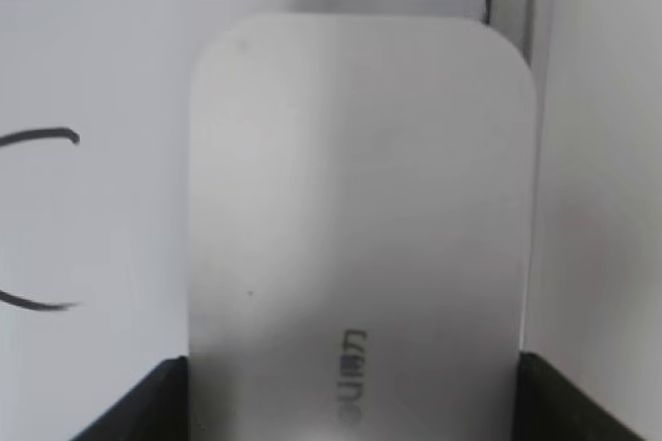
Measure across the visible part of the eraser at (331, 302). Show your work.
Actual size ≈ 5.8 cm
Endpoints: (190, 302), (522, 302)
Size in pixels = 522 - 190 = 332 px
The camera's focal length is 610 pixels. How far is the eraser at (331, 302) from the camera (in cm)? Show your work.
Distance from the camera = focal length · actual size / size in pixels = 610 · 5.8 / 332 = 10.7 cm
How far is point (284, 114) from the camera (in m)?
0.105
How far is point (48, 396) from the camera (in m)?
0.192
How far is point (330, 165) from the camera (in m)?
0.105
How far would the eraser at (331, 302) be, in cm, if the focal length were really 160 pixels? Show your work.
Distance from the camera = focal length · actual size / size in pixels = 160 · 5.8 / 332 = 2.8 cm
